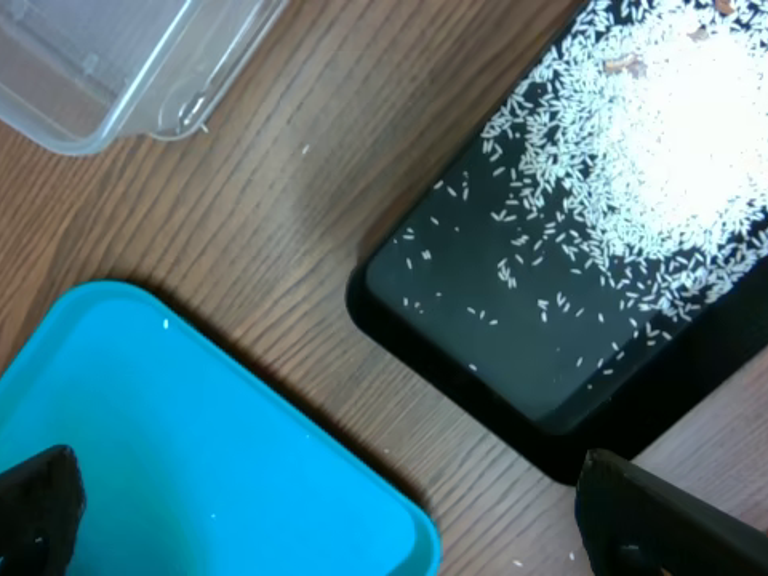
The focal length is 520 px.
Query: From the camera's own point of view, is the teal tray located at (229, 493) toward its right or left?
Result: left
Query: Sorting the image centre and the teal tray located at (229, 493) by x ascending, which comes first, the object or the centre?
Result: the object
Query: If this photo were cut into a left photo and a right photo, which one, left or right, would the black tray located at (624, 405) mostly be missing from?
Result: left
